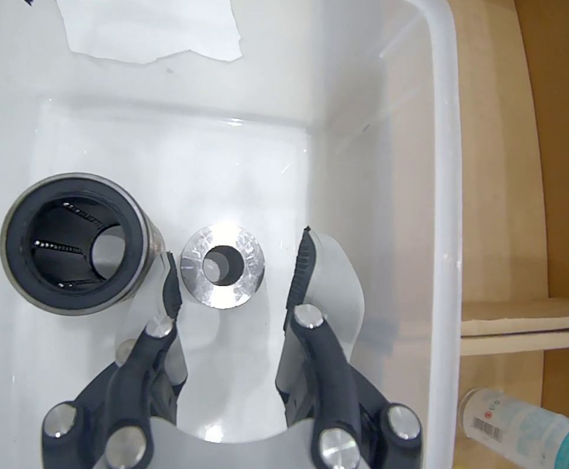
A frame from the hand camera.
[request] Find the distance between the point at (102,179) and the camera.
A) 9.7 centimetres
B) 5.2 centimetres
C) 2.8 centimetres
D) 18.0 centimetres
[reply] A
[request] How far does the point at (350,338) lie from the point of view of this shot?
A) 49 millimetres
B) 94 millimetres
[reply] B
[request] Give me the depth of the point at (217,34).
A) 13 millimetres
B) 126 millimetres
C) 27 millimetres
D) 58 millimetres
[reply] B
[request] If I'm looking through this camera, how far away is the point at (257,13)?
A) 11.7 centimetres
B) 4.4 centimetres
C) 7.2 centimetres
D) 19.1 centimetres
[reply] A
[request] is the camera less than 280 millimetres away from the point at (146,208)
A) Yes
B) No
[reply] A
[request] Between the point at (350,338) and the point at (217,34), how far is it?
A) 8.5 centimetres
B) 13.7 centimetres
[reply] B
